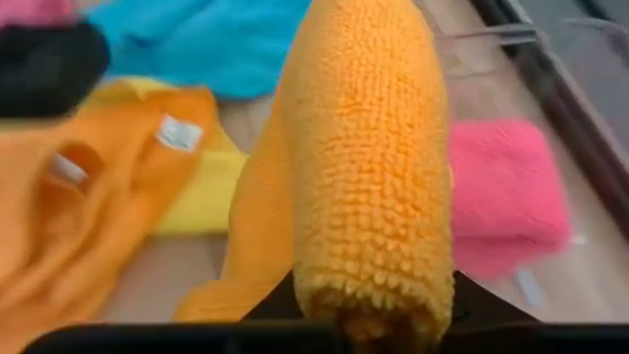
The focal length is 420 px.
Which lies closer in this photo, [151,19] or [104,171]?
[104,171]

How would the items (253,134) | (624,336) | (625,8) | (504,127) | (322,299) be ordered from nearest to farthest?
(624,336), (322,299), (504,127), (253,134), (625,8)

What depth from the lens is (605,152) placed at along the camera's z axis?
30.0 centimetres

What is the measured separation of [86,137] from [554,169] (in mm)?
300

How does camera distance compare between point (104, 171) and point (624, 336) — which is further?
point (104, 171)

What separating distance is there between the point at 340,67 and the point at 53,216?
25.4cm

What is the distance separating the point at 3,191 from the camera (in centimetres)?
26.6

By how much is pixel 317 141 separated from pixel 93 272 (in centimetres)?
23.7

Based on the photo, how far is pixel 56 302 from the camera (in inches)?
10.46

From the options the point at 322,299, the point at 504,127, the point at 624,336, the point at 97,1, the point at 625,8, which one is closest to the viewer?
the point at 624,336

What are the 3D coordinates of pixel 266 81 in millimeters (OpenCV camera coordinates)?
(-39, -80, 346)

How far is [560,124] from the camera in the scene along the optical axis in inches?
12.72

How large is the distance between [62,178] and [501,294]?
29.5 cm

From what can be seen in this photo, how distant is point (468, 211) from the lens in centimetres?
24.2

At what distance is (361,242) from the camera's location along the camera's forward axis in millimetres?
67

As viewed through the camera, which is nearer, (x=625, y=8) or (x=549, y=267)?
(x=549, y=267)

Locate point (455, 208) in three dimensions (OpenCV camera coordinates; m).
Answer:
(0.084, 0.019, 0.243)

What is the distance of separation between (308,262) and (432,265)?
2.0 centimetres

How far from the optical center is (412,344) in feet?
0.222

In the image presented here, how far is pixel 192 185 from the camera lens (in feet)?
0.961

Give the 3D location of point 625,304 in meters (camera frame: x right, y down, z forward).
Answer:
(0.209, 0.086, 0.271)

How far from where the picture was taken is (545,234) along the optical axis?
0.238 meters

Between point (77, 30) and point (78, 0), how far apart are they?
292 millimetres
